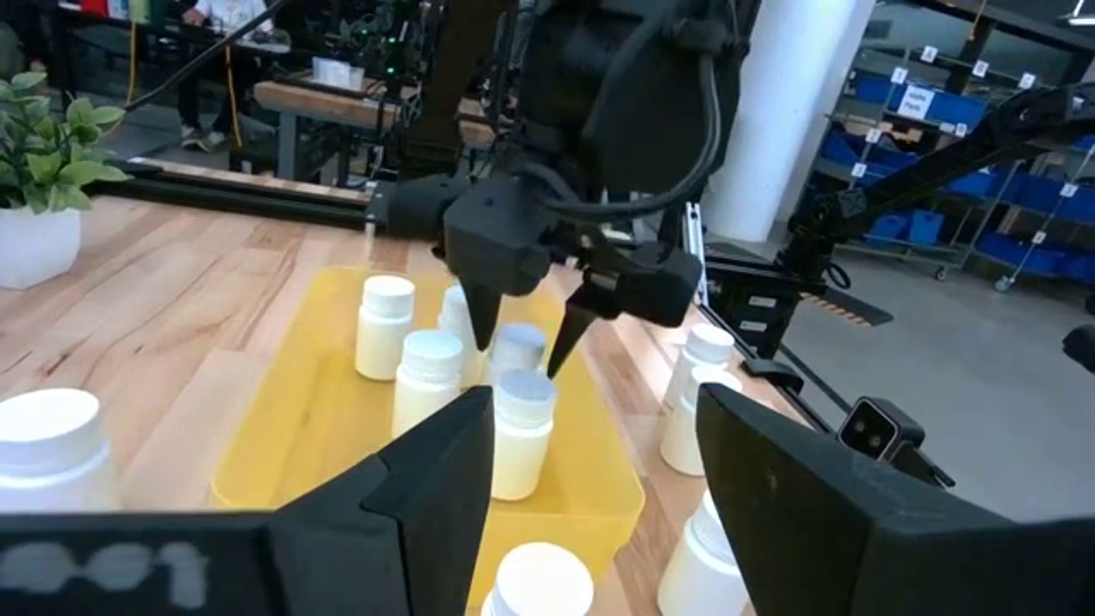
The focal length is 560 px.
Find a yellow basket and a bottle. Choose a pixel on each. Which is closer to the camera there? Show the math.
Yellow basket: pixel (317, 425), depth ≈ 35.6 cm
Bottle: pixel (385, 313), depth ≈ 39.1 cm
Comparison: 35.6 < 39.1
Closer: yellow basket
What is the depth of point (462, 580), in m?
0.083
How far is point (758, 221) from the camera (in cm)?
396.4
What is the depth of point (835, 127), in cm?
415.8
